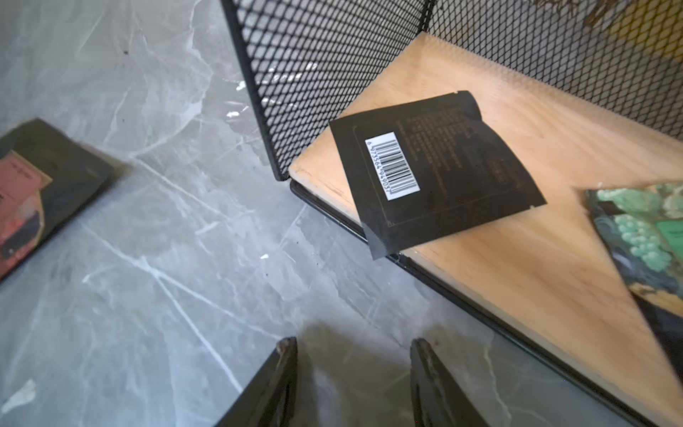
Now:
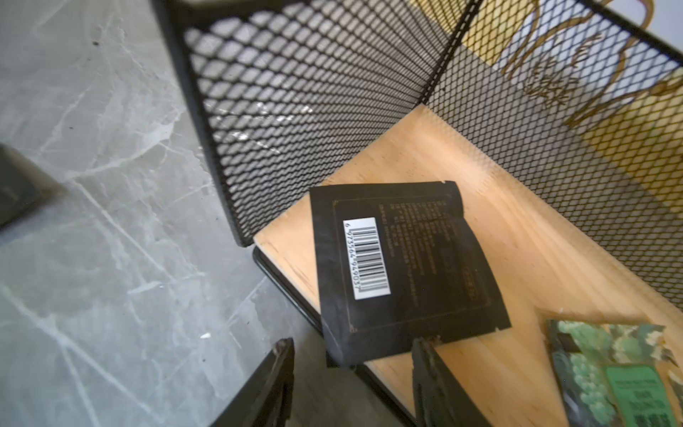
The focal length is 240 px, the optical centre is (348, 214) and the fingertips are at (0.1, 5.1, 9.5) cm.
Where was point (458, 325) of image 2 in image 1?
[491, 209]
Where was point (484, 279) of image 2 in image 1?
[511, 166]
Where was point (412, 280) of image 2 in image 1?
[438, 176]
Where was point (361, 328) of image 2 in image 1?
[398, 221]
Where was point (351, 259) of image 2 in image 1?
[378, 170]
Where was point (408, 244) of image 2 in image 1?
[429, 147]
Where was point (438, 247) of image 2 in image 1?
[459, 145]
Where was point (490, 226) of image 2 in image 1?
[511, 124]
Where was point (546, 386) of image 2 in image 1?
[592, 250]
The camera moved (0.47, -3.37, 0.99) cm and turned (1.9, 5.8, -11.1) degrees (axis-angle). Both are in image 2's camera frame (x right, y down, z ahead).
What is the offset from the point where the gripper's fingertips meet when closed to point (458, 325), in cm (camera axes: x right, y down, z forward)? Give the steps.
In image 1: (491, 209)
Lens distortion: small, but non-square pixels can throw off triangulation
Depth by eye ≈ 11.0 cm
Right of the camera ≈ 5.1 cm
Down from the camera ≈ 4.8 cm
Offset = (right, down, depth) − fingertips = (5.1, 4.8, 11.0) − (0.1, 5.1, 9.5) = (5.0, -0.3, 1.5) cm
Between the fingers? no
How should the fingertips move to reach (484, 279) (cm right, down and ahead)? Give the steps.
In image 1: (511, 166)
Lens distortion: small, but non-square pixels can throw off triangulation
Depth by eye ≈ 12.5 cm
Right of the camera ≈ 7.1 cm
Down from the camera ≈ 3.2 cm
Offset = (right, down, depth) − fingertips = (7.1, 3.2, 12.5) − (0.1, 5.1, 9.5) = (7.0, -1.9, 3.0) cm
Between the fingers? no
